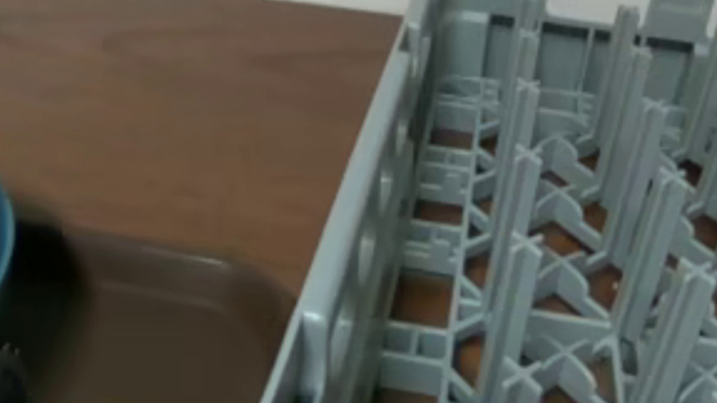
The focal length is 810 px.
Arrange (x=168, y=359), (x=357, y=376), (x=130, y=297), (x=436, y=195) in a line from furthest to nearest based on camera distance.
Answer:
(x=436, y=195)
(x=130, y=297)
(x=168, y=359)
(x=357, y=376)

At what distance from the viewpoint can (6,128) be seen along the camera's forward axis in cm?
45.0

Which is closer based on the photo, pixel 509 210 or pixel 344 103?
pixel 509 210

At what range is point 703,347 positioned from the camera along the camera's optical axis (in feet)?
1.058

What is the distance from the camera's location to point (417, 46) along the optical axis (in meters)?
0.353

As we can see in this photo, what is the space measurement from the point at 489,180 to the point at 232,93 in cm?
17.5

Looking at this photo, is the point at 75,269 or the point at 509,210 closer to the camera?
the point at 509,210

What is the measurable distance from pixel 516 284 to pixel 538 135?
221mm

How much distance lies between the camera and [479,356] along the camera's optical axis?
12.69 inches

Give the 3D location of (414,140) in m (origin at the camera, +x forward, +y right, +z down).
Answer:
(0.380, 0.027, -0.029)

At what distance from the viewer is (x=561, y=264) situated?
0.343 meters

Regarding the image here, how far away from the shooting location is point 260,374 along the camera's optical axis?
1.046 ft

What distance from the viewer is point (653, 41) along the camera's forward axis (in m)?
0.454

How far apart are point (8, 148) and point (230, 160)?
115 millimetres

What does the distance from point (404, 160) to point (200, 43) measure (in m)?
0.252

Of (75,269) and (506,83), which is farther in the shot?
(506,83)

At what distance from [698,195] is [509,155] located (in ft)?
0.351

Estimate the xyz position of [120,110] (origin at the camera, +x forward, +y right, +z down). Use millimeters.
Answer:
(472, -135, -53)

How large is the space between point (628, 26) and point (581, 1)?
0.074 meters

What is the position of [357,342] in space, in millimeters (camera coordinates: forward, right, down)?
(259, 0, 43)

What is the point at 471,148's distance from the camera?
1.418 ft

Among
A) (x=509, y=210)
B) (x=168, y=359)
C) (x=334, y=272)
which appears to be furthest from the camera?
(x=168, y=359)

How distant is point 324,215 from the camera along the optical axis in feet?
1.324
